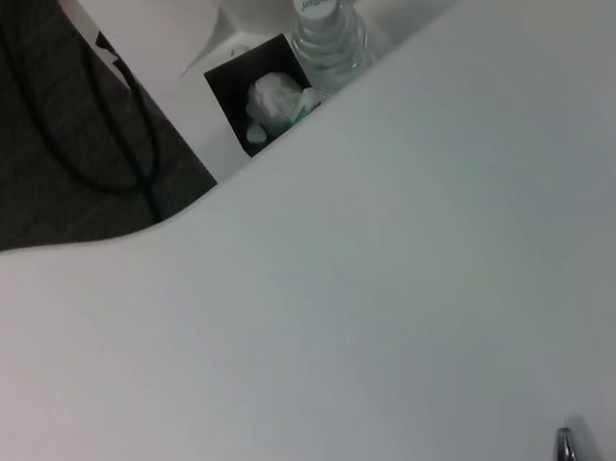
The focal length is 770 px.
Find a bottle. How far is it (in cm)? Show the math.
Position in the image: (330, 39)
Edges: (294, 52), (359, 16)
Size in the image = √((359 − 294)² + (52 − 16)²) = 74 px
Real size ≈ 5.9 cm
Depth = focal length × real size ÷ size in the image = 770 × 5.9 ÷ 74 = 61.4 cm
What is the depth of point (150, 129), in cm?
111.4
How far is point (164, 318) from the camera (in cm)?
19.7
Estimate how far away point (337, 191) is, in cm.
19.8
